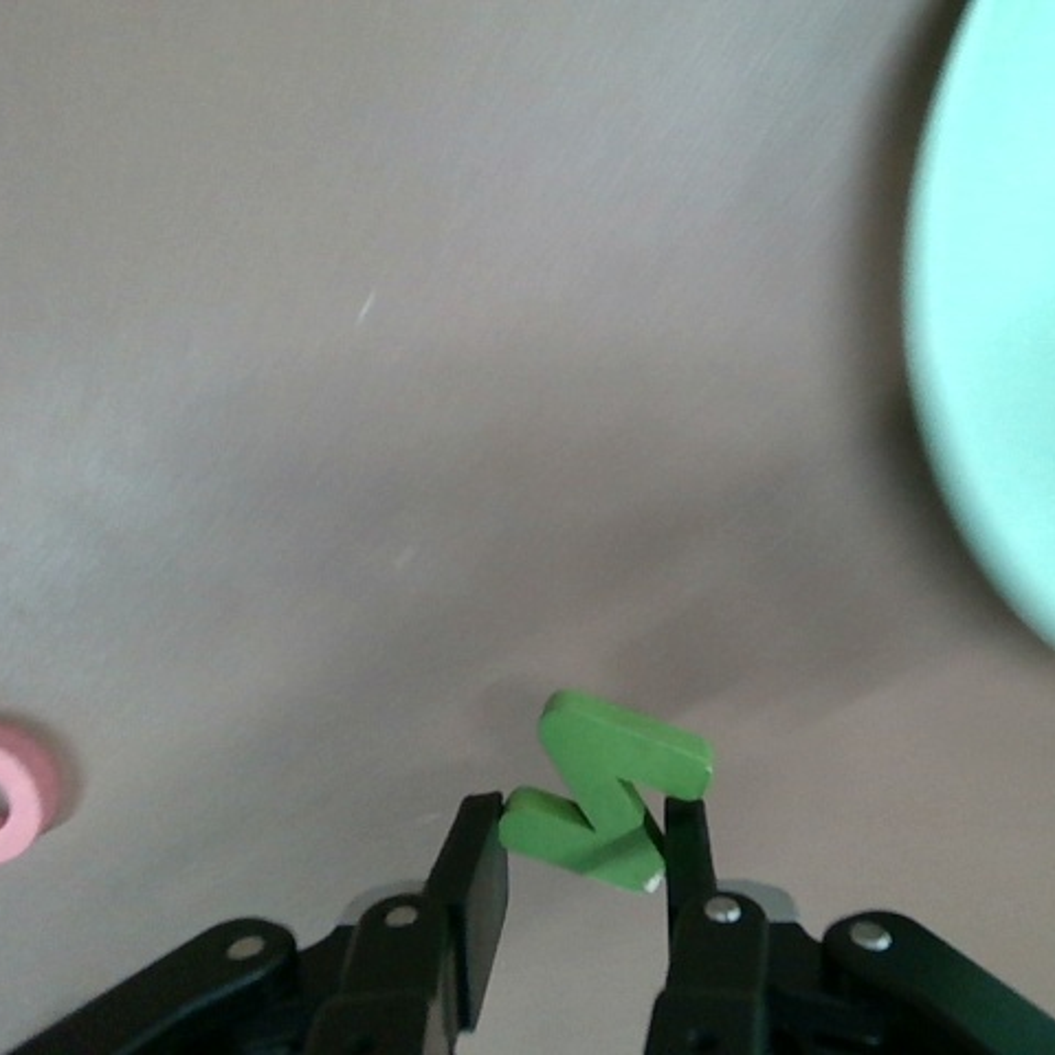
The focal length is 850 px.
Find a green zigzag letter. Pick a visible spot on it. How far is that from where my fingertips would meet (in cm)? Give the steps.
Where the fingertips would meet: pixel (582, 840), depth ≈ 16.4 cm
Green zigzag letter: pixel (601, 792), depth ≈ 14.5 cm
Forward = object depth - fingertip depth = 14.5 - 16.4 = -1.9 cm
Right of the fingertips ≈ 0.4 cm
Down from the fingertips ≈ -1.5 cm
Total distance = sqrt(forward^2 + right^2 + down^2) = sqrt((-1.9)^2 + 0.4^2 + (-1.5)^2) = 2.5 cm
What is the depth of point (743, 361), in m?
0.17
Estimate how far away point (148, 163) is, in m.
0.16
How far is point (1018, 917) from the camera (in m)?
0.22
